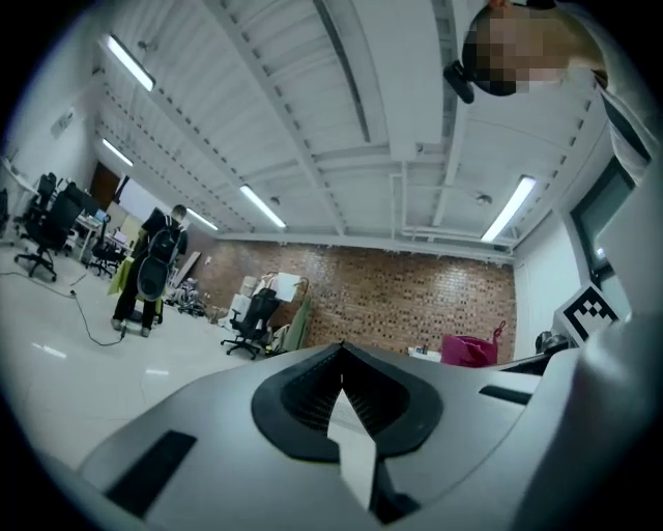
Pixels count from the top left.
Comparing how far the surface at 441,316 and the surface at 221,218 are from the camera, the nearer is the surface at 441,316.
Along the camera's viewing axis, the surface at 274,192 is 9 ft out.
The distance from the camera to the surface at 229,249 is 16 ft.
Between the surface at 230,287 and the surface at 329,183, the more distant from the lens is the surface at 230,287.
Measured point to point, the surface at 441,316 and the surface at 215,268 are 21 ft apart.
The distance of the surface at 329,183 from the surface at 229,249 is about 14 ft.
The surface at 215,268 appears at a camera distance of 15 ft.
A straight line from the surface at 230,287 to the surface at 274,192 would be 10 ft long.
